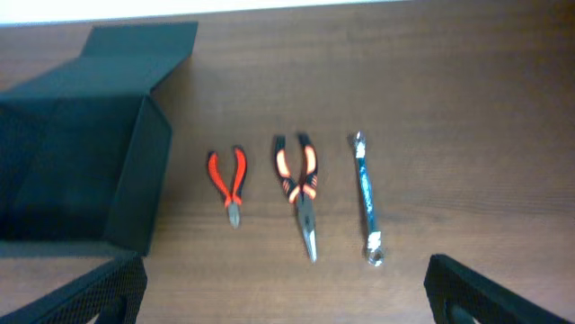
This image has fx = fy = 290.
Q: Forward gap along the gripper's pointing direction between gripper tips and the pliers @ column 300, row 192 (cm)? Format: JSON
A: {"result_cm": 24.0}
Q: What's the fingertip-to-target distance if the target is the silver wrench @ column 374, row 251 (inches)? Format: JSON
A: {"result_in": 10.6}
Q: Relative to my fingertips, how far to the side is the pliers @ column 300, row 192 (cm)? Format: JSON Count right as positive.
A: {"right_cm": 1.8}
